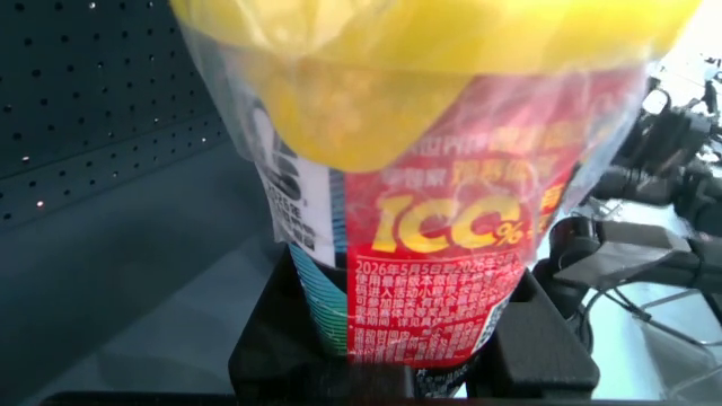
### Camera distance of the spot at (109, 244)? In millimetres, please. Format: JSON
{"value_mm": 343}

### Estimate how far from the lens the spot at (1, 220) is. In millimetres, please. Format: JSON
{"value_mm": 315}

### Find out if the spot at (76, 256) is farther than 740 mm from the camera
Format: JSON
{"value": false}

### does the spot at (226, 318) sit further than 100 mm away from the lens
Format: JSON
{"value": true}

